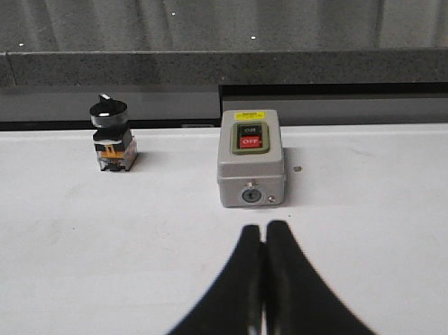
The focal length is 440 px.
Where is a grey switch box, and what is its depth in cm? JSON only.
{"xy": [251, 176], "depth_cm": 37.5}
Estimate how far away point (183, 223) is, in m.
0.38
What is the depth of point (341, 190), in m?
0.41
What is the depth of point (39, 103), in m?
0.52
